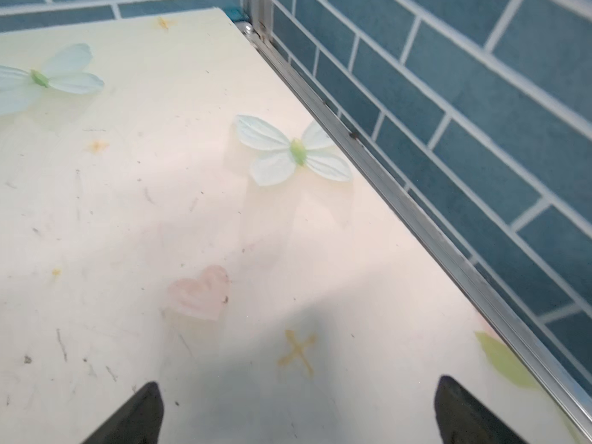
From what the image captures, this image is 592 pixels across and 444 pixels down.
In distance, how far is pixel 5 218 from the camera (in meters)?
0.185

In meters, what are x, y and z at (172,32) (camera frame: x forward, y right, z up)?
(0.332, -0.141, 0.202)

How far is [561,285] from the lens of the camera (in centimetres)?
21.0

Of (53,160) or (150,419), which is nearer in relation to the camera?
(150,419)

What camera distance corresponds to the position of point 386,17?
26.1cm

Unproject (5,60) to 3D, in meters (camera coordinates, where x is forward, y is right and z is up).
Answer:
(0.268, -0.270, 0.140)

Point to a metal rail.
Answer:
(409, 209)

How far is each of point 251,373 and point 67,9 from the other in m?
0.416

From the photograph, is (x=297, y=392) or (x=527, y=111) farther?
(x=527, y=111)

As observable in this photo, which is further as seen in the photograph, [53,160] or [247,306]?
[53,160]

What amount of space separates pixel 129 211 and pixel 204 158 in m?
0.069

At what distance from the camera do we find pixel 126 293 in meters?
0.170

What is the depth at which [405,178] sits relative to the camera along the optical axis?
1.006 ft

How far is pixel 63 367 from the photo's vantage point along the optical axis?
0.145 meters

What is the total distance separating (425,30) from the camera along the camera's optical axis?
9.20 inches

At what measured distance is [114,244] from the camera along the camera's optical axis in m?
0.185

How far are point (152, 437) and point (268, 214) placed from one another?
5.79 inches

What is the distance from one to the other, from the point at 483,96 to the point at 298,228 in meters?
0.162
